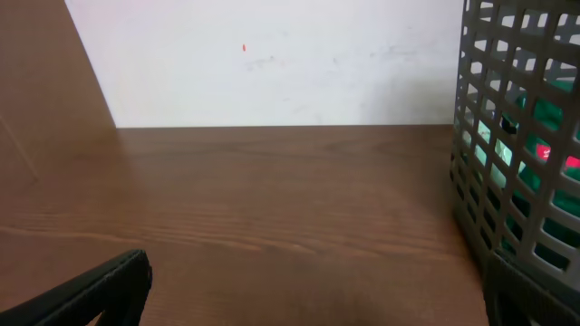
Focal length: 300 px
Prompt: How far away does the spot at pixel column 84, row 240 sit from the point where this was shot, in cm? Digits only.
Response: 38.6

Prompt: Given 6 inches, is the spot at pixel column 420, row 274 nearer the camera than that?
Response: nope

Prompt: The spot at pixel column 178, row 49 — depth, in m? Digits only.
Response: 0.604

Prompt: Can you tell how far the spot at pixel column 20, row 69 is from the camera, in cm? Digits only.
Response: 50.6

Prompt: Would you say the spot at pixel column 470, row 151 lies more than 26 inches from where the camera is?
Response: nope

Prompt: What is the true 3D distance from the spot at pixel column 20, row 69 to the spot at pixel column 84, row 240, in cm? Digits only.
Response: 35.2

